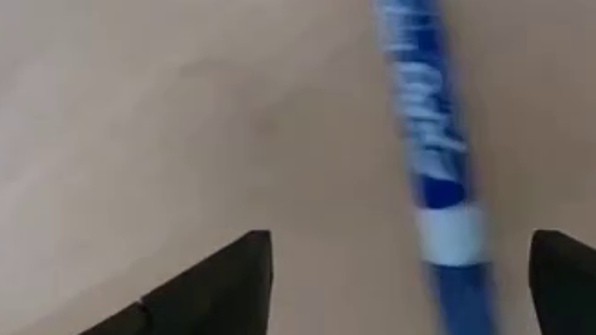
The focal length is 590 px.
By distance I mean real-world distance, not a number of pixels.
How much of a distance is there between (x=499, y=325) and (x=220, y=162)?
6.7cm

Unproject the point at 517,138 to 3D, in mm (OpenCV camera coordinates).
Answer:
(42, -6, 110)

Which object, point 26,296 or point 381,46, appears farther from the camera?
point 26,296

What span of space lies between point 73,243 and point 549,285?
0.318ft

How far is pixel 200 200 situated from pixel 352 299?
38 millimetres

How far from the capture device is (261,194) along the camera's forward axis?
0.12 meters

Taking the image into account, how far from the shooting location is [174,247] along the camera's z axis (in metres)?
0.13

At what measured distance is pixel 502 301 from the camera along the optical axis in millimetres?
120

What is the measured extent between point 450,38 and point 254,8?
37mm

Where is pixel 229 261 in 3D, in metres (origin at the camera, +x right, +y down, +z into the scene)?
(-0.011, 0.014, 0.092)

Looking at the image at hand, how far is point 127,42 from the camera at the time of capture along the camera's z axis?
0.12 meters

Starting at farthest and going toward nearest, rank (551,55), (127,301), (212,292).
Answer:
(127,301)
(551,55)
(212,292)

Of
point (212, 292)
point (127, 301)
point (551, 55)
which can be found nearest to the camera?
point (212, 292)

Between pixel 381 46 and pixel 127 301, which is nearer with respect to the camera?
pixel 381 46

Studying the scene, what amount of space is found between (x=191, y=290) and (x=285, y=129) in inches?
1.76

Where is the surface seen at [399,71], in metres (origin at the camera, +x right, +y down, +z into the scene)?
(0.018, -0.017, 0.102)

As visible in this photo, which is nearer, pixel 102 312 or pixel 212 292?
pixel 212 292

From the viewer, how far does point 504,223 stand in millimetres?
115

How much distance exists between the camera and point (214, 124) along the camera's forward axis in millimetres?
118

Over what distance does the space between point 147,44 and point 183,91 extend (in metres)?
0.01

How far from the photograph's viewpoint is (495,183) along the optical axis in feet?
0.37

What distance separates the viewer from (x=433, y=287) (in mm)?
114

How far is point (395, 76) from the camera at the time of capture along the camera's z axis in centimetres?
10.7
